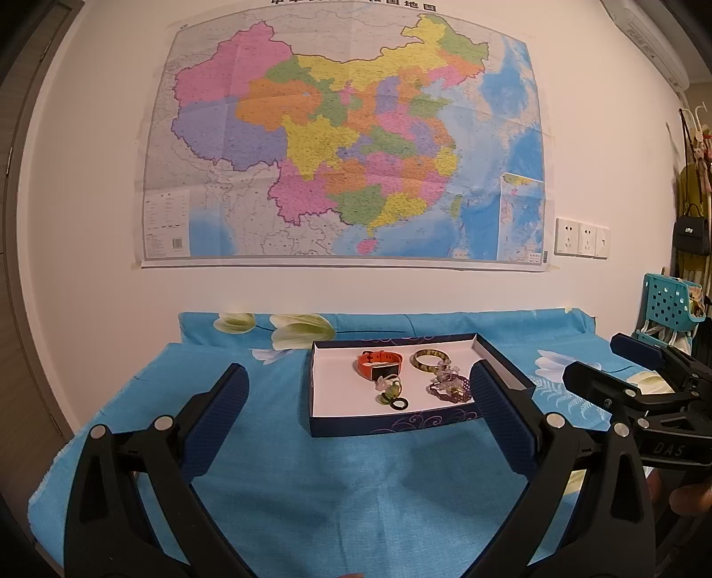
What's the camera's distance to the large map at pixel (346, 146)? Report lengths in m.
The large map at pixel (346, 146) sits about 0.447 m away.
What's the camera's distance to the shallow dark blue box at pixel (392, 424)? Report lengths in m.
The shallow dark blue box at pixel (392, 424) sits about 0.271 m away.
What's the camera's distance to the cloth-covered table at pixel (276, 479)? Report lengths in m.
The cloth-covered table at pixel (276, 479) sits about 0.201 m away.
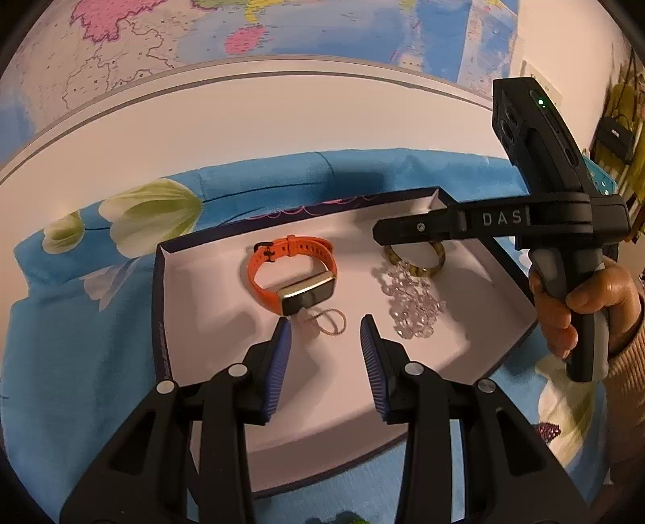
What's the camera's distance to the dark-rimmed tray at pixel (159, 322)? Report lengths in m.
The dark-rimmed tray at pixel (159, 322) sits about 0.132 m away.
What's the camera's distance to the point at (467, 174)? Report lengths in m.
The point at (467, 174) sits about 0.343 m away.
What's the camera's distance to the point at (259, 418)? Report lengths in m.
The point at (259, 418) sits about 0.064 m away.
